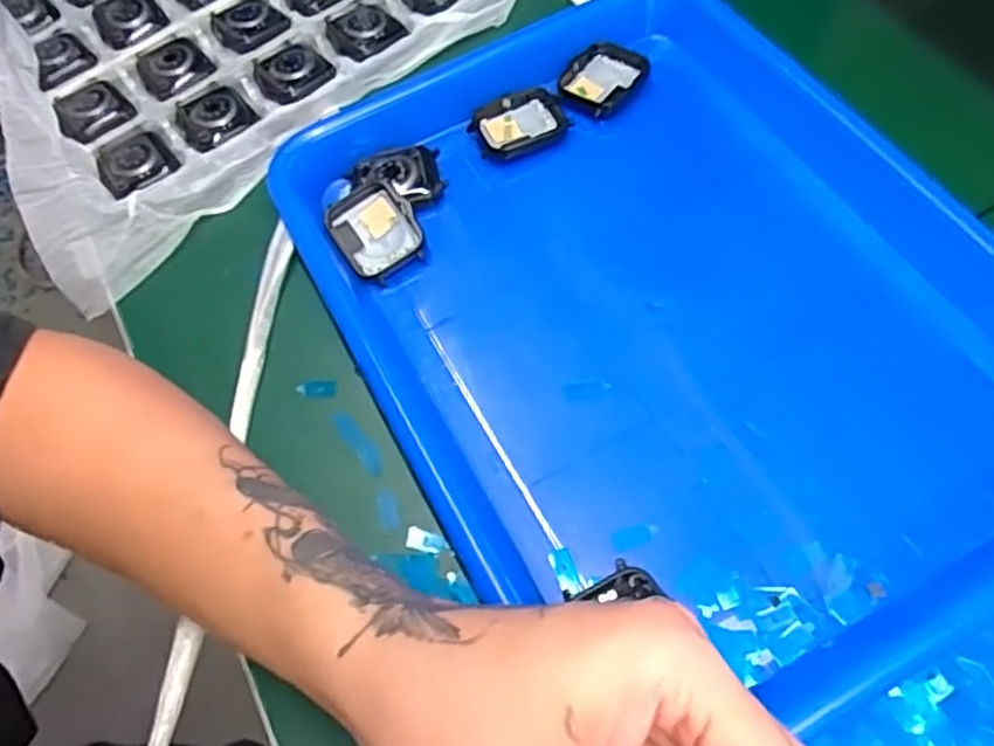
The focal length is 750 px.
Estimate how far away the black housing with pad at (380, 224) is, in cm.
36.0
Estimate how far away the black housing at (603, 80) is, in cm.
39.9
